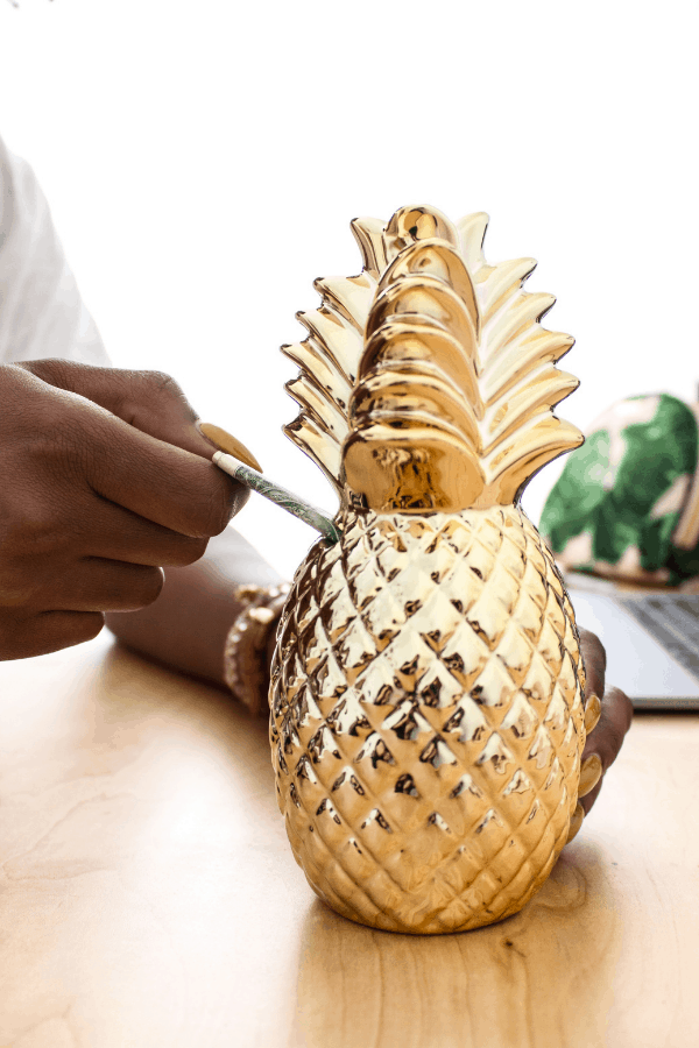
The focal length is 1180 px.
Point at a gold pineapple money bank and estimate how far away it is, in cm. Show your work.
Location: (428, 592)
Endpoints: (428, 207), (428, 929)
Apparent size = 929 − 207 = 722 px
True size ≈ 25.0 cm
Depth = focal length × true size / apparent size = 1180 × 25.0 / 722 = 40.9 cm
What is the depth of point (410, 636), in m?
0.40
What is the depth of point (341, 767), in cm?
40.5
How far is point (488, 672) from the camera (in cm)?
40.1
